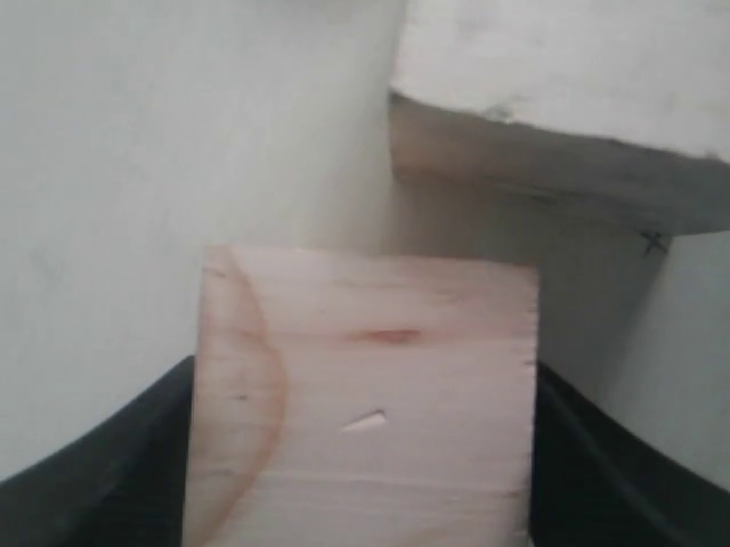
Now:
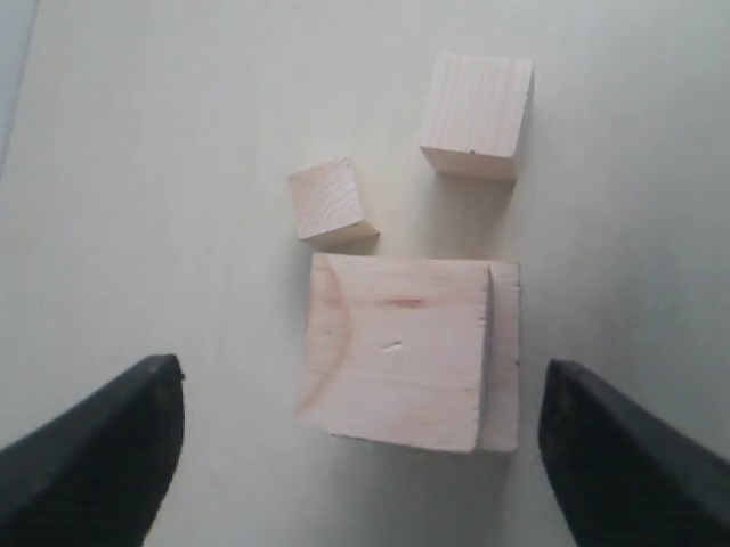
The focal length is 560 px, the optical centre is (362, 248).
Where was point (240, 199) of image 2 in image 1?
out of view
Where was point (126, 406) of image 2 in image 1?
on the gripper
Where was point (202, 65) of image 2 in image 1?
out of view
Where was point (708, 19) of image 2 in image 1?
out of view
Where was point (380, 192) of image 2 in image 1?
out of view
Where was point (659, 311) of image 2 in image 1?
out of view
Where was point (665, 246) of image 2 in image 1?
out of view
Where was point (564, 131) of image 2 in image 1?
out of view
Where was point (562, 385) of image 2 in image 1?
on the gripper
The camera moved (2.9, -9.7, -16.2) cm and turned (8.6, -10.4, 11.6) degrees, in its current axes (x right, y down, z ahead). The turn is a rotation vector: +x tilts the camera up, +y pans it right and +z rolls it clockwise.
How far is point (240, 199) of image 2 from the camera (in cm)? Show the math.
Match in image 1: out of view, so can't triangulate
Depth by eye ≈ 37.5 cm
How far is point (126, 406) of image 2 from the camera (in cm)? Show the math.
Match in image 1: it moves with the camera, so can't triangulate
Depth by eye ≈ 9.3 cm
